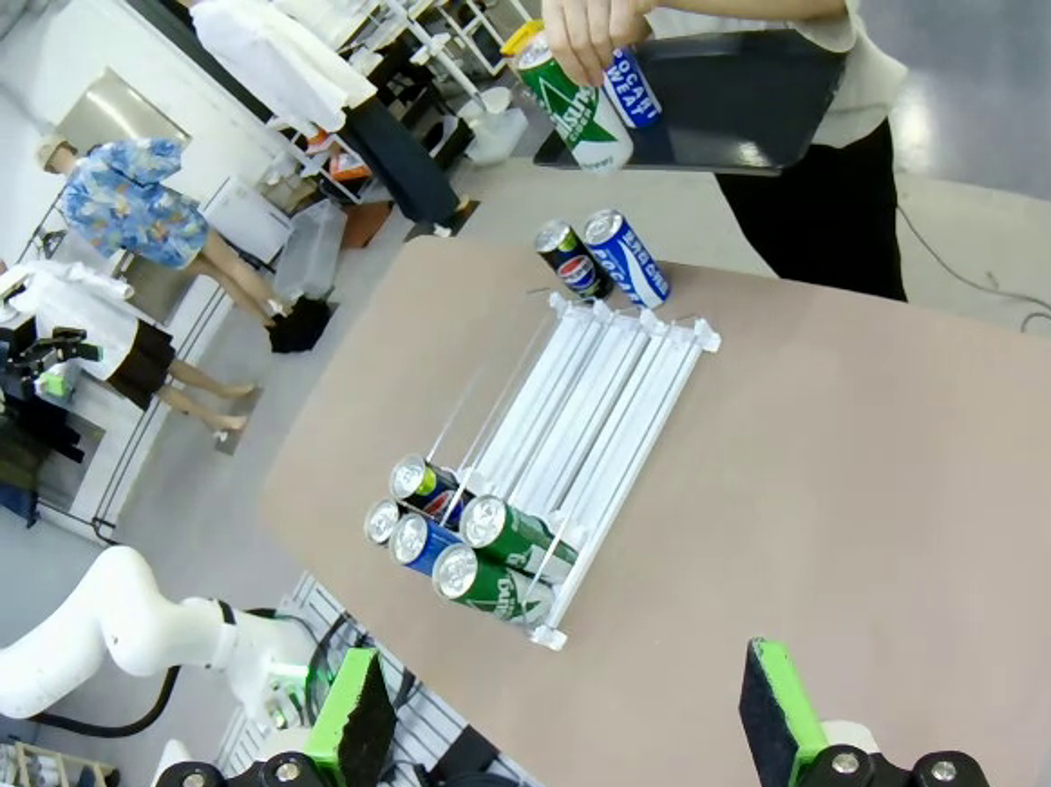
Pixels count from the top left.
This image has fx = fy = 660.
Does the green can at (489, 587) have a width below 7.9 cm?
yes
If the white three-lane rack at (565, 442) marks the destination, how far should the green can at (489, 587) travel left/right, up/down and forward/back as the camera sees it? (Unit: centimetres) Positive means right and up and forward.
[+6.6, +13.3, +17.1]
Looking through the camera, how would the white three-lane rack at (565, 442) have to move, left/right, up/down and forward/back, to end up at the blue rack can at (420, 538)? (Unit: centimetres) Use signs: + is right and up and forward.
[-13.7, -9.4, -13.7]
